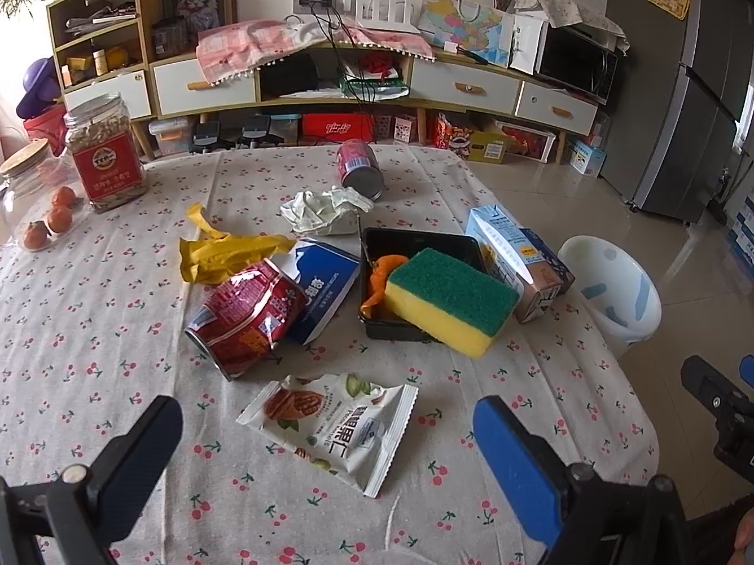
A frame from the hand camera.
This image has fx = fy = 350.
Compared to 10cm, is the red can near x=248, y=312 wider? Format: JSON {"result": false}
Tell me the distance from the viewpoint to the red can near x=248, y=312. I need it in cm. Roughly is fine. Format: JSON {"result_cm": 25}
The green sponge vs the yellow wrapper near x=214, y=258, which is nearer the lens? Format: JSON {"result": "green sponge"}
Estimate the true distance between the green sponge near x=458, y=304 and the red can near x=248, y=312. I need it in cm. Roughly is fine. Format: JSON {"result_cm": 15}
